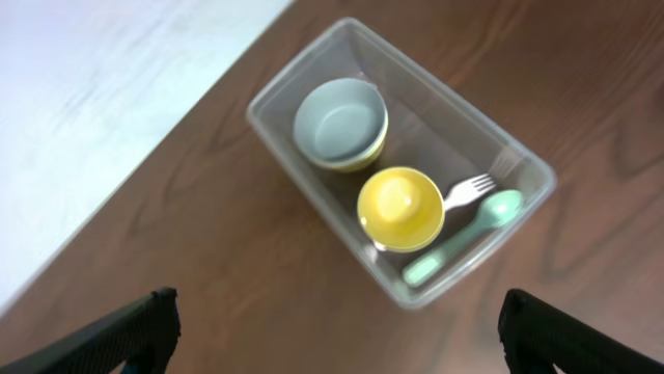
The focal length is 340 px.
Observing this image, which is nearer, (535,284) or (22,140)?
(535,284)

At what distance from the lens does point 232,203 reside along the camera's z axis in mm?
519

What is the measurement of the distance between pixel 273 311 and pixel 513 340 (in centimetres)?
40.1

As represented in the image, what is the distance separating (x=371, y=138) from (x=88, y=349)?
1.352 ft

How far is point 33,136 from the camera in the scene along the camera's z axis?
18.78 inches

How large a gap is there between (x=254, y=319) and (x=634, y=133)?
1.691 feet

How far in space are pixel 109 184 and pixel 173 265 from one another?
221mm

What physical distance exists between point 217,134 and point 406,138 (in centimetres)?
31.7

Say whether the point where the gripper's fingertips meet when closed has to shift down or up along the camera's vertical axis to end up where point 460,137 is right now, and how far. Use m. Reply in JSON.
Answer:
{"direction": "up", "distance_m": 0.097}

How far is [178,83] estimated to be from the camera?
22.36 inches

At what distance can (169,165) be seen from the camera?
22.94 inches

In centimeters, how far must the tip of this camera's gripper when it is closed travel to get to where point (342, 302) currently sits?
34.5

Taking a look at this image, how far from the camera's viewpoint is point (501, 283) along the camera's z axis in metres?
0.38

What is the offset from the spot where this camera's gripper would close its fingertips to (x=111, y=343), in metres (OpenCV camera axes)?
(-0.046, -0.001, -0.025)

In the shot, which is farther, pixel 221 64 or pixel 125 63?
pixel 221 64

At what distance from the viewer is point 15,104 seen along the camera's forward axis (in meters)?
0.44

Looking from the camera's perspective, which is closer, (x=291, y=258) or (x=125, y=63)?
(x=291, y=258)

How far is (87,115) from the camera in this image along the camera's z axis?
505mm

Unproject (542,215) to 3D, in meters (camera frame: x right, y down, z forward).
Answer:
(0.239, 0.032, 0.385)

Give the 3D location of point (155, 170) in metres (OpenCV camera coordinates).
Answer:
(-0.315, -0.030, 0.589)

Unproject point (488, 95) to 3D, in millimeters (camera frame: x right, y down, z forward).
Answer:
(207, -125, 452)

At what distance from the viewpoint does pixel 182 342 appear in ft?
1.54

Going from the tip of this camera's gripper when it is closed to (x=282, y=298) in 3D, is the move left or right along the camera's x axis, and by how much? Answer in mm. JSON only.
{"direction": "left", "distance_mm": 67}

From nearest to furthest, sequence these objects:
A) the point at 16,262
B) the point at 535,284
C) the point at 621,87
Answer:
1. the point at 535,284
2. the point at 621,87
3. the point at 16,262

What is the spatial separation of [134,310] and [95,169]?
611 millimetres

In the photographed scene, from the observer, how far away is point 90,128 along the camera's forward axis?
1.711 feet

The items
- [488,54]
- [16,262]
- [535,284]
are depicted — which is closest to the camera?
[535,284]
